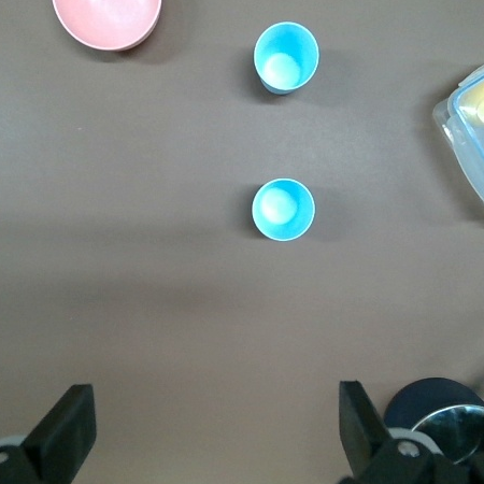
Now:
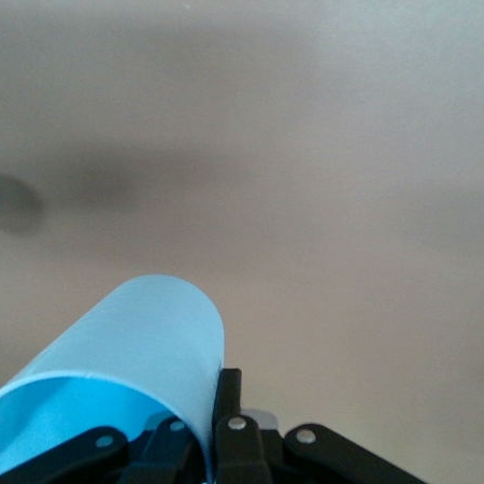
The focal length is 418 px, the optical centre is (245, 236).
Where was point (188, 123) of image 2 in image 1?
[81, 200]
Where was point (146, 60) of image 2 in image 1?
[52, 159]
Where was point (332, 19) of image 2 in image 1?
[172, 131]
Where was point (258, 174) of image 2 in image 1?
[132, 235]
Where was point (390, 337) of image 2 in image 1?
[250, 370]
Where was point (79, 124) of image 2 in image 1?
[1, 203]
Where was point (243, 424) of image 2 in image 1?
on the gripper
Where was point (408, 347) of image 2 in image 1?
[266, 379]
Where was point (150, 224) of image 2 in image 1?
[50, 279]
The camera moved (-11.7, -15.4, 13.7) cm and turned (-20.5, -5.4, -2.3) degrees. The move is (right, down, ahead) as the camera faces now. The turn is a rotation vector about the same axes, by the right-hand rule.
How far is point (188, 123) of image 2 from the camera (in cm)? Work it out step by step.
Match in image 1: (81, 200)
Lens distortion: small
Without the rotation = (81, 200) rotated by (20.5, 5.4, 2.3) degrees = (116, 35)
Parallax in y = 35 - 123 = -88 px
Pixels from centre = 35 - 236 = -201 px
Depth = (focal length * move down - pixels from centre * move ahead) / parallax = (418 * (-15.4) - (-201) * 13.7) / (-88) = (-6437.2 - (-2753.7)) / (-88) = -3683.5 / (-88) = 41.9 cm
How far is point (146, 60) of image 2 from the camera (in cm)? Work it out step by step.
Match in image 1: (52, 159)
Lens distortion: small
Without the rotation = (52, 159) rotated by (20.5, 5.4, 2.3) degrees = (81, -16)
Parallax in y = -16 - 60 = -76 px
Pixels from centre = -16 - 236 = -252 px
Depth = (focal length * move down - pixels from centre * move ahead) / parallax = (418 * (-15.4) - (-252) * 13.7) / (-76) = (-6437.2 - (-3452.4)) / (-76) = -2984.8 / (-76) = 39.3 cm
